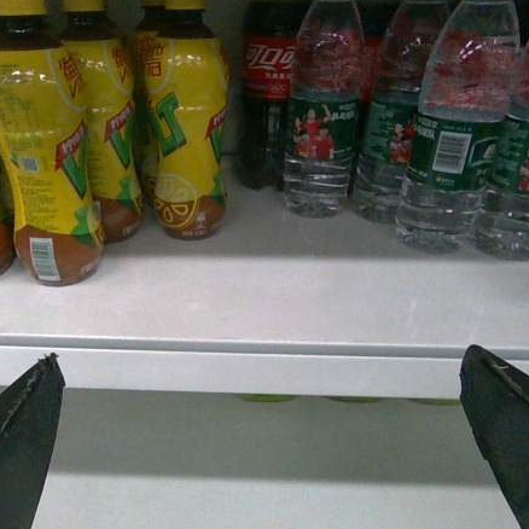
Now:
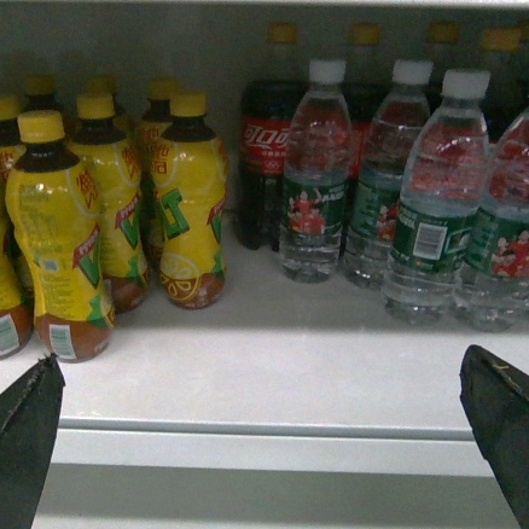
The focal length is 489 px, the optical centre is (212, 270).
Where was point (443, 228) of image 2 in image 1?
[467, 136]
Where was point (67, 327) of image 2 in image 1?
[49, 241]
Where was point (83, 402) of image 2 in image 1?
[68, 323]
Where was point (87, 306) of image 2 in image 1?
[72, 217]
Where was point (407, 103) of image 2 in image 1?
[426, 5]
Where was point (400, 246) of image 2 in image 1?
[417, 163]
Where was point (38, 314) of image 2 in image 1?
[17, 228]
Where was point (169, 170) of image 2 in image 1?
[164, 72]
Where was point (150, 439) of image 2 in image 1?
[141, 358]
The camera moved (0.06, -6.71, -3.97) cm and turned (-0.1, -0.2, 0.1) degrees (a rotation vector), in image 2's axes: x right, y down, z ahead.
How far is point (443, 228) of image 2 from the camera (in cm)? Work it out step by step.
In image 1: (467, 136)
Lens distortion: small
Corrected for the turn = (467, 136) rotated by (0.1, 0.2, -0.1) degrees = (469, 134)
Parallax in y = 134 - 228 = -94 px
Pixels from centre = 134 - 270 = -136 px
Depth = (focal length × move down - pixels from centre × move ahead) / parallax = (489 × (-6.71) - (-136) × (-3.97)) / (-94) = (-3281.19 - 539.92) / (-94) = -3821.11 / (-94) = 40.7 cm
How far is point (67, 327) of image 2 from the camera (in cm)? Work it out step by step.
In image 1: (49, 241)
Lens distortion: small
Corrected for the turn = (49, 241) rotated by (0.1, 0.2, -0.1) degrees = (51, 240)
Parallax in y = 240 - 327 = -87 px
Pixels from centre = 240 - 270 = -30 px
Depth = (focal length × move down - pixels from centre × move ahead) / parallax = (489 × (-6.71) - (-30) × (-3.97)) / (-87) = (-3281.19 - 119.1) / (-87) = -3400.29 / (-87) = 39.1 cm
